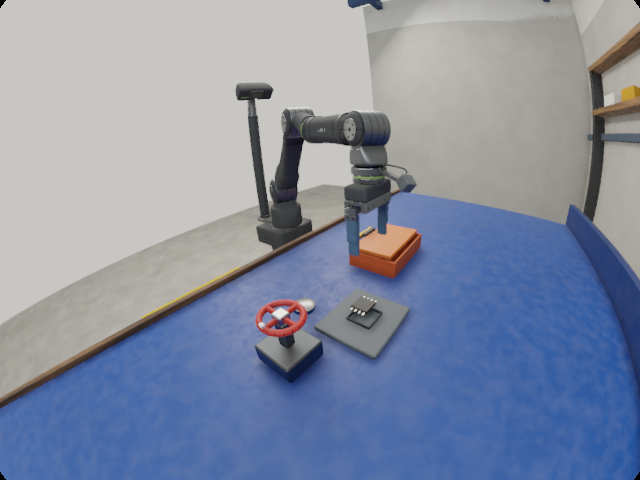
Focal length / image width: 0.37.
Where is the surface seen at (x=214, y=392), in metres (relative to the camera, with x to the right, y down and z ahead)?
(-0.225, 0.325, 0.401)

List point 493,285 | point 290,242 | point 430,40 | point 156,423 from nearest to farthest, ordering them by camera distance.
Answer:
point 156,423 < point 493,285 < point 290,242 < point 430,40

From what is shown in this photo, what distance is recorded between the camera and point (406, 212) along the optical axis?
1.351 m

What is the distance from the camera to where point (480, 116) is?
2270 mm

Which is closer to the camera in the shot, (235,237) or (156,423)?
(156,423)

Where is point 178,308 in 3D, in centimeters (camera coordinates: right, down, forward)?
(-45.8, 22.2, 65.6)

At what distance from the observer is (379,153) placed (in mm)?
405

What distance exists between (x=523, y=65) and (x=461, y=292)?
3.206 m

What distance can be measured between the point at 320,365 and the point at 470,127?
3259 millimetres

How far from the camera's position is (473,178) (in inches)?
104.76

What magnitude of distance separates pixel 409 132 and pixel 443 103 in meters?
0.676

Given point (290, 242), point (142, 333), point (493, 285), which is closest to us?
point (142, 333)

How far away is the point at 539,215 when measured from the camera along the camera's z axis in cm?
216.0

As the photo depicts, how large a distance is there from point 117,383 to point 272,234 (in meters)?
0.877

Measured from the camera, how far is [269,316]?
63.3 centimetres

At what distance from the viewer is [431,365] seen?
0.431 metres

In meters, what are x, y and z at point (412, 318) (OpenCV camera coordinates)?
(0.245, 0.208, 0.576)

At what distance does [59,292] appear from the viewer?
1980 millimetres

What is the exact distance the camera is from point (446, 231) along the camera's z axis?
1.061 m

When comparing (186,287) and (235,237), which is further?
(235,237)

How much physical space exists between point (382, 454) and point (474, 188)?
10.845 feet

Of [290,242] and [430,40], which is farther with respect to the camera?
[430,40]

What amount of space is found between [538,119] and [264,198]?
324.4 cm
